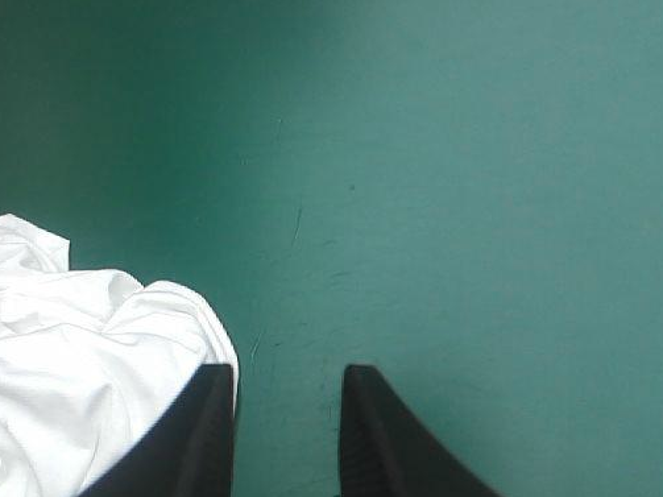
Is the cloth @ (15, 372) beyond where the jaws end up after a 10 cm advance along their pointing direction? yep
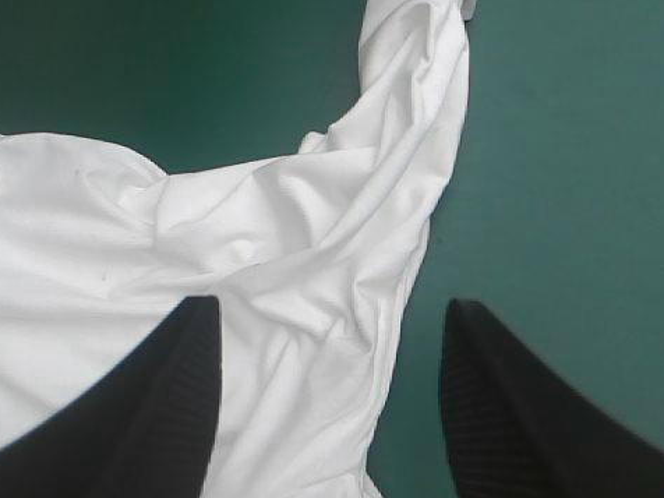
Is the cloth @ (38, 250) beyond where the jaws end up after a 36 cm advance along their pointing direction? nope
